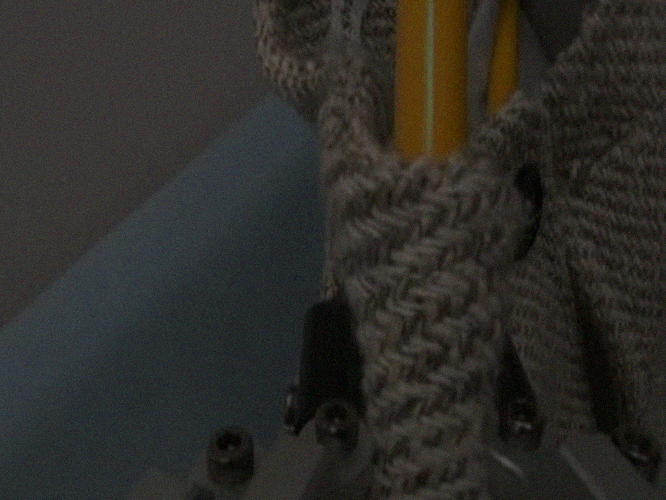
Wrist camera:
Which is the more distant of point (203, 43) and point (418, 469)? That would be point (203, 43).
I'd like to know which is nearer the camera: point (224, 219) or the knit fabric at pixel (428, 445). the knit fabric at pixel (428, 445)
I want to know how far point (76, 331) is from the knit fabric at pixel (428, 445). It comes to 42 centimeters.
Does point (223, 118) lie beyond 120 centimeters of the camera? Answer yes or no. no
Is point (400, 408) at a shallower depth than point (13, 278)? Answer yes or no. yes
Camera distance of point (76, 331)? It's roughly 45 centimeters from the lens.
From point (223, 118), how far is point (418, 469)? Looks like 57 centimeters.
